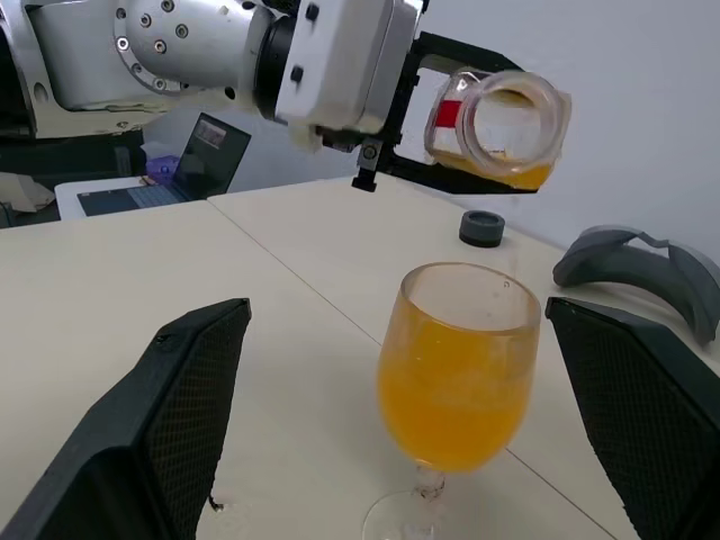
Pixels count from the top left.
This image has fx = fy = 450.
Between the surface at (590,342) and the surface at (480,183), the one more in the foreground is the surface at (590,342).
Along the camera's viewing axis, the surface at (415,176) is 20.7 centimetres out.
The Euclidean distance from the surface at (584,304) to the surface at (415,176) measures 12.8 centimetres.
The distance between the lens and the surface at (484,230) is 61.2 centimetres.
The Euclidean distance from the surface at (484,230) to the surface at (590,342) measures 54.7 centimetres.
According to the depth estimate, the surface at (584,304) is 9.2 centimetres from the camera.
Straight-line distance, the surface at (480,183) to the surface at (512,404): 10.0 centimetres.
